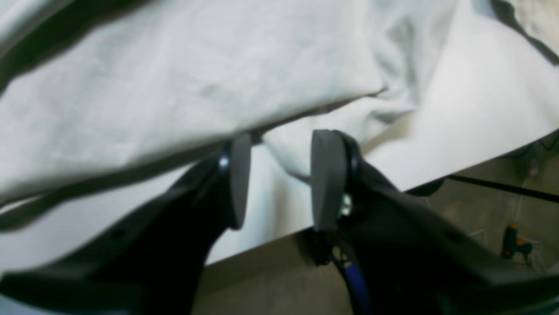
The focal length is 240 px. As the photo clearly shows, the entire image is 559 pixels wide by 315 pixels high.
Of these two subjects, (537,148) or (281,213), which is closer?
(281,213)

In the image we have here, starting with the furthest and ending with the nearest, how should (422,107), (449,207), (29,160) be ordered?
(449,207)
(422,107)
(29,160)

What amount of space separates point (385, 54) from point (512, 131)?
134 millimetres

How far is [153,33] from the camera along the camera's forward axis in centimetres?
13.2

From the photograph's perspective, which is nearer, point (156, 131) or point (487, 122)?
point (156, 131)

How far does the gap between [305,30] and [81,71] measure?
0.129 meters

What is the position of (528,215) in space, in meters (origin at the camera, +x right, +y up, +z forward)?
(1.124, -0.255, 1.072)

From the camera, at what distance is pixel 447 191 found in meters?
1.002

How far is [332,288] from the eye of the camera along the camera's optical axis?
1.008m

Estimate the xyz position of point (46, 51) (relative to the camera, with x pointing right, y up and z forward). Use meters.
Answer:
(-0.129, 0.059, 0.126)

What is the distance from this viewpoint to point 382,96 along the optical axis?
0.154m

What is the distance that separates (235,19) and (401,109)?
11.4 cm

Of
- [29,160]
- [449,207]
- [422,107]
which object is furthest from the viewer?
[449,207]

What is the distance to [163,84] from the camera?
0.136m

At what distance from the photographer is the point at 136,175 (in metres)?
0.143

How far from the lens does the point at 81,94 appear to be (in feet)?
0.430

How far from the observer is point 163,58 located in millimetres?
134

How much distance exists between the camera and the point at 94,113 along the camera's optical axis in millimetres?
133

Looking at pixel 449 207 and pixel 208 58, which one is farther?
pixel 449 207

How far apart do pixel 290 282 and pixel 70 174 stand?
991 millimetres

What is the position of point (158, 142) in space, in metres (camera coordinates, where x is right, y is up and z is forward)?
(-0.074, 0.010, 0.139)

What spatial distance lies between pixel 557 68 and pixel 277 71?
0.782 feet

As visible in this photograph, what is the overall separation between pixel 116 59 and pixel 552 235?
1732 millimetres
